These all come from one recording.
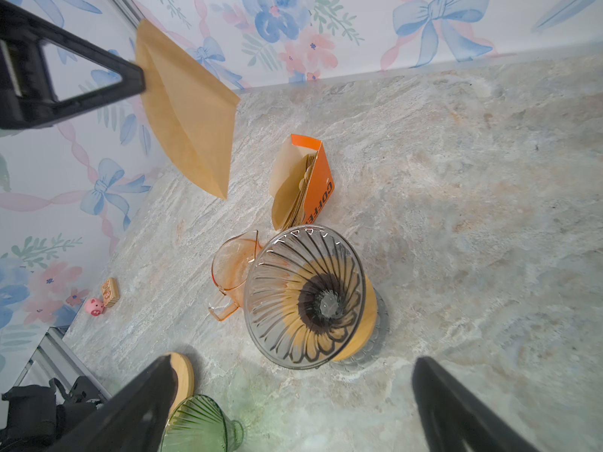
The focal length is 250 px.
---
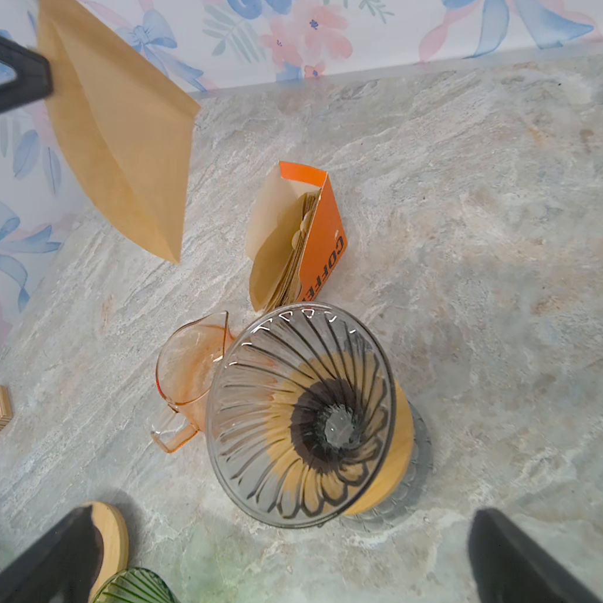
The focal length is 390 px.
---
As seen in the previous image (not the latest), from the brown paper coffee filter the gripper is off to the right.
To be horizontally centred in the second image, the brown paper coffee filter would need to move right.
